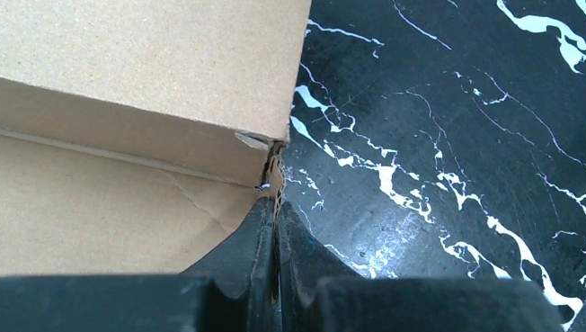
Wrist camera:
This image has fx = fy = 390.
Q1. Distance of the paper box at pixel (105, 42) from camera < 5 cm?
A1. No

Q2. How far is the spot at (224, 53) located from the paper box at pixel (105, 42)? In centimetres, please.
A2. 3.8 cm

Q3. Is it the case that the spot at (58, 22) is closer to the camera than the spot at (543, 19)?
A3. Yes

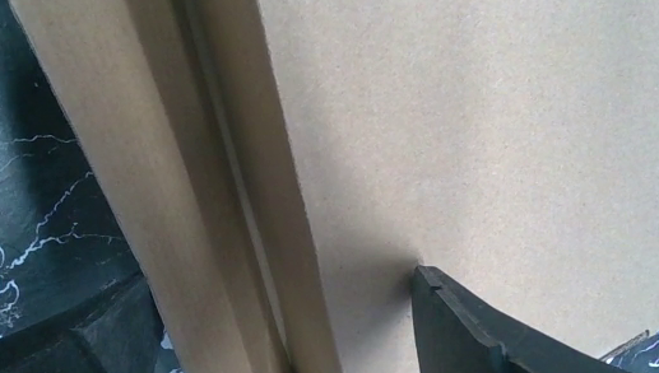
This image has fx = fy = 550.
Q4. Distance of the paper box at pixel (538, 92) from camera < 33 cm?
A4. Yes

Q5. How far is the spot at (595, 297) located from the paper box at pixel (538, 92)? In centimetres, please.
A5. 8.2 cm

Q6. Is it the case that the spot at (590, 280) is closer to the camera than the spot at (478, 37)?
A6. No

